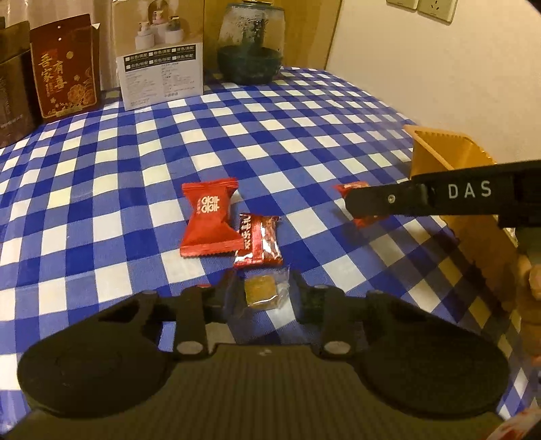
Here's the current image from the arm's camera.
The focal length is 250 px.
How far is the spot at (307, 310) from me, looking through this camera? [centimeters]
9.6 cm
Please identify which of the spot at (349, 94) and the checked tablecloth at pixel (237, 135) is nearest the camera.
The checked tablecloth at pixel (237, 135)
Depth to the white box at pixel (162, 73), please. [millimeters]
315 mm
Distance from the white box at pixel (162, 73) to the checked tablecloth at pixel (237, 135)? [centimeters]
16.6 cm
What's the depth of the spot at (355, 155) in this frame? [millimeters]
307 mm
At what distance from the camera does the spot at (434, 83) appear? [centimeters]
37.2 cm
